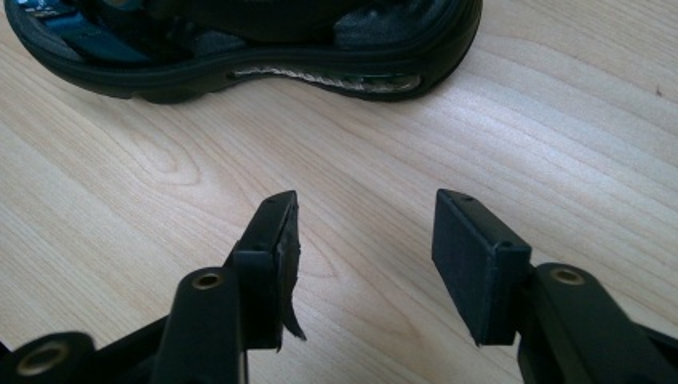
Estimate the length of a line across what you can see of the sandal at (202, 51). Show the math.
Actual span ≈ 17.7 cm
Opposite edges: (29, 51), (466, 51)
Span in pixels = 466 − 29 = 437 px
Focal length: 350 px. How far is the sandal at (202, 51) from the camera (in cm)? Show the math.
Distance from the camera = focal length × actual span / span in pixels = 350 × 17.7 / 437 = 14.2 cm
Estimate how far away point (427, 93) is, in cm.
14.9
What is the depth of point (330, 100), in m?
0.156
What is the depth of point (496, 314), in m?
0.073
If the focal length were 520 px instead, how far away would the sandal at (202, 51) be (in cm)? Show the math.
Distance from the camera = focal length × actual span / span in pixels = 520 × 17.7 / 437 = 21.1 cm
